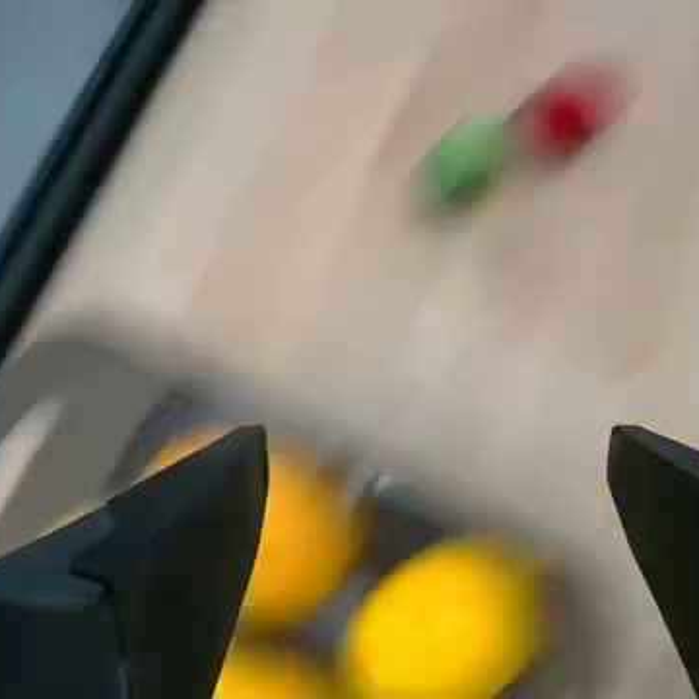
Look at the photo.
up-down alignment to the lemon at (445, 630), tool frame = 9.2cm down
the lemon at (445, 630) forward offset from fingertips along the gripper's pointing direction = 5.9cm
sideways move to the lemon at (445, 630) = 0.9cm right
